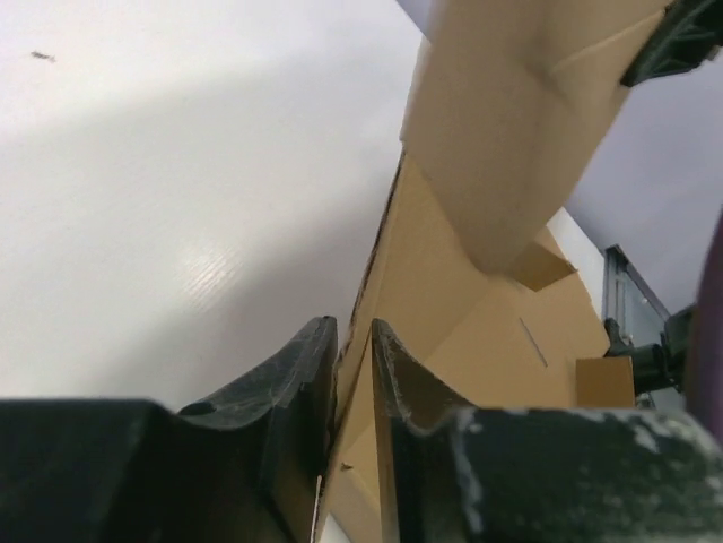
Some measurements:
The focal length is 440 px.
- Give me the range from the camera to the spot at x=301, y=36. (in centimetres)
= 49.4
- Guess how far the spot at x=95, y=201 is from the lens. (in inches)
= 10.9
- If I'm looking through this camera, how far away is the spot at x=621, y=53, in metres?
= 0.249
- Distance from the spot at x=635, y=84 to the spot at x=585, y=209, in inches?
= 24.0
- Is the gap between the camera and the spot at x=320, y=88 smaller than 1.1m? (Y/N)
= Y
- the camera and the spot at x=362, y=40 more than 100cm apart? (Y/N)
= N
